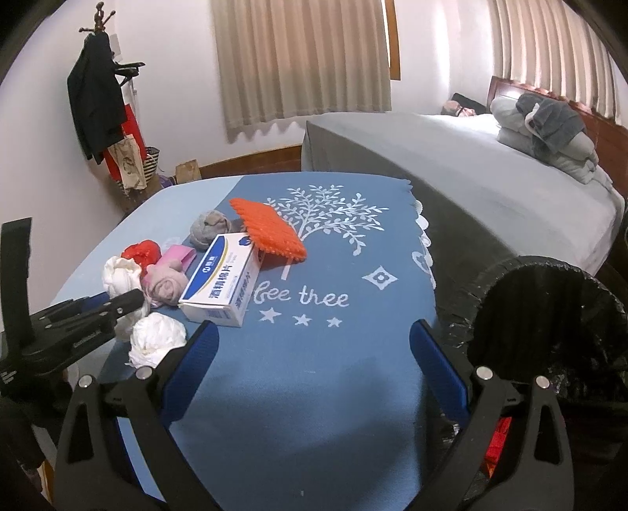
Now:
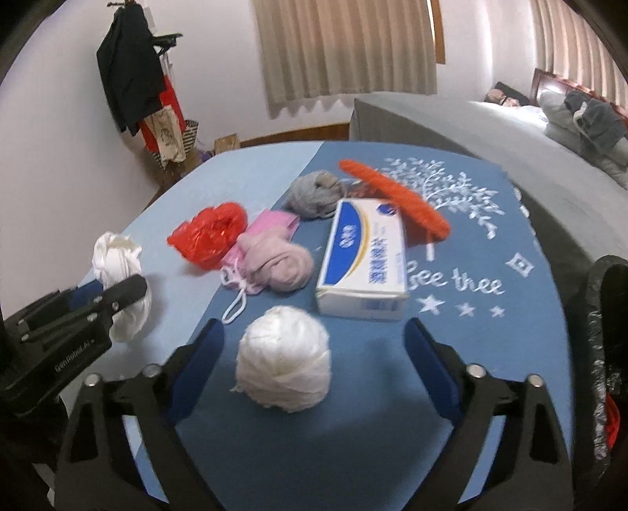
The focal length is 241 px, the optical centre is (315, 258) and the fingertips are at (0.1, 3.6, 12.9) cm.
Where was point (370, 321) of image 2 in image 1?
[220, 326]
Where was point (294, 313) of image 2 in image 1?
[159, 316]
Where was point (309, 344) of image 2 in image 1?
[165, 336]
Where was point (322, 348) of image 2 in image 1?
[177, 341]
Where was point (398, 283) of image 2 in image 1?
[227, 297]
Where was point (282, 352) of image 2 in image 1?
[147, 339]
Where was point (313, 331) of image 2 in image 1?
[171, 329]
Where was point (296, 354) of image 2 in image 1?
[155, 341]
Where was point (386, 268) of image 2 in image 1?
[223, 287]
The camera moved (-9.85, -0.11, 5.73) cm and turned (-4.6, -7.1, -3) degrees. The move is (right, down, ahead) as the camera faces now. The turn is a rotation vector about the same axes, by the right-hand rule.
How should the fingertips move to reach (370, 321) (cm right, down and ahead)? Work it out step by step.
In image 1: (220, 326)
Lens distortion: too large to triangulate
Estimated depth ~ 15.4 cm
Right of the camera ~ 3.7 cm
Down from the camera ~ 4.2 cm
Offset = (right, down, depth) - fingertips = (3.7, 4.2, 15.4) - (0.1, 3.6, 12.9) = (3.6, 0.6, 2.5) cm
Between the fingers? no
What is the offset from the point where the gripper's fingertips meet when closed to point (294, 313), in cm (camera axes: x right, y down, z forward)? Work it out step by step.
In image 1: (159, 316)
Lens distortion: too large to triangulate
Estimated depth ~ 12.5 cm
Right of the camera = (x - centre x) * depth / focal length = (294 - 315) * 12.5 / 241 = -1.1 cm
Down from the camera = (y - centre y) * depth / focal length = (313 - 258) * 12.5 / 241 = 2.9 cm
Offset = (right, down, depth) - fingertips = (-1.1, 2.9, 12.5) - (0.1, 3.6, 12.9) = (-1.2, -0.7, -0.4) cm
Between the fingers? yes
